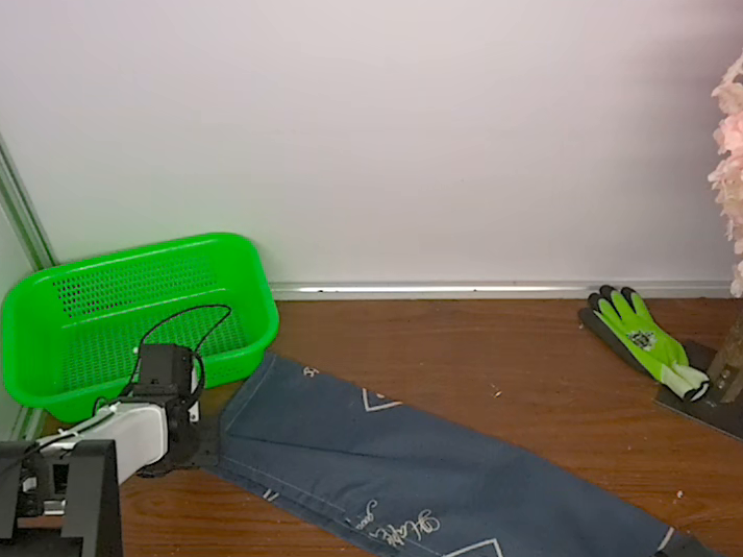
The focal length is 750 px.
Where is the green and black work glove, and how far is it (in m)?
(664, 360), 1.118 m
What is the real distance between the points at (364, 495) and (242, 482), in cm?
16.8
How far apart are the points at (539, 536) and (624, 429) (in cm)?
23.0
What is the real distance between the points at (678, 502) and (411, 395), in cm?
38.7
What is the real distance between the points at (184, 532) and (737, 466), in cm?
74.5
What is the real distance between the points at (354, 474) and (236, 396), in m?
0.23
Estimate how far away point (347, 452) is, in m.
1.04
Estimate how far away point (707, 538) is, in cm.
95.9
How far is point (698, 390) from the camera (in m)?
1.07
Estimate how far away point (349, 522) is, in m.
0.96
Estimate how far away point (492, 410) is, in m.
1.09
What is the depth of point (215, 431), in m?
0.96
